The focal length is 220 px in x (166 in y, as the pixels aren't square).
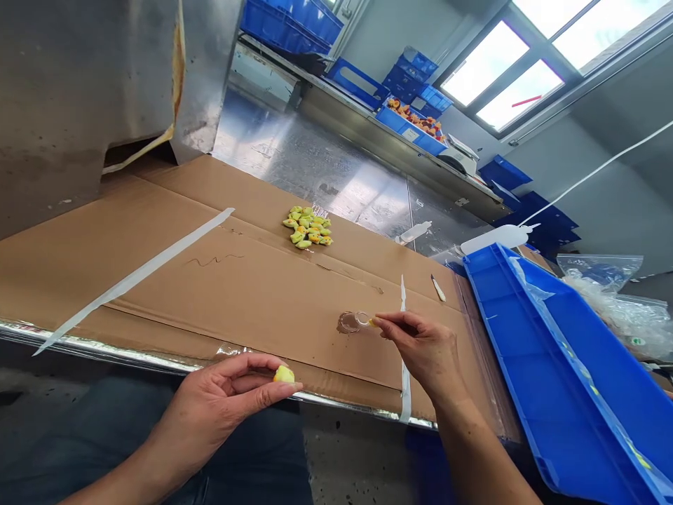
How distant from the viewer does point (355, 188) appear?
26.38 inches

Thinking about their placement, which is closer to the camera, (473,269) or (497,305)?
(497,305)

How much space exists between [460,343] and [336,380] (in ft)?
0.98

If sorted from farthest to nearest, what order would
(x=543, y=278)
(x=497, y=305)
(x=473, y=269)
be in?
1. (x=543, y=278)
2. (x=473, y=269)
3. (x=497, y=305)

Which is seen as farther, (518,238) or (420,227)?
(518,238)

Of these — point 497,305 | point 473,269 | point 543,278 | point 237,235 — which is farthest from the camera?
point 543,278

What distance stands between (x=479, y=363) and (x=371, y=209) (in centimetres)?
51.4

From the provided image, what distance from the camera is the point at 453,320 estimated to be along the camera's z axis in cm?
47.1

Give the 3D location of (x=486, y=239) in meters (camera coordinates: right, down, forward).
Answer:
(0.502, -0.057, 0.758)

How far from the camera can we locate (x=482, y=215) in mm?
1387

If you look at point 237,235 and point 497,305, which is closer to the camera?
point 237,235

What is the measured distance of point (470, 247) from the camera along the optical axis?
2.547 ft

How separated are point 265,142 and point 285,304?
1374mm

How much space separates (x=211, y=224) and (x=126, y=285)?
150 mm

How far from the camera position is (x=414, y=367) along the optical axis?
0.23 metres

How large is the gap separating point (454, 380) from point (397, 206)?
0.64 m

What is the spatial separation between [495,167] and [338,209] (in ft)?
11.02

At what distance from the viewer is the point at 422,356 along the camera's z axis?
23.1 centimetres

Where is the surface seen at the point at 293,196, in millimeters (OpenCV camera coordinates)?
(-98, -170, 492)

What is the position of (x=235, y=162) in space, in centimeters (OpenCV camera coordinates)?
(-22.1, -26.0, 46.5)

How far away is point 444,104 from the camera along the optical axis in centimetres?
216.6

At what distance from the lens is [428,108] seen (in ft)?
7.05

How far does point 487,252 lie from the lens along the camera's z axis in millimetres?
641
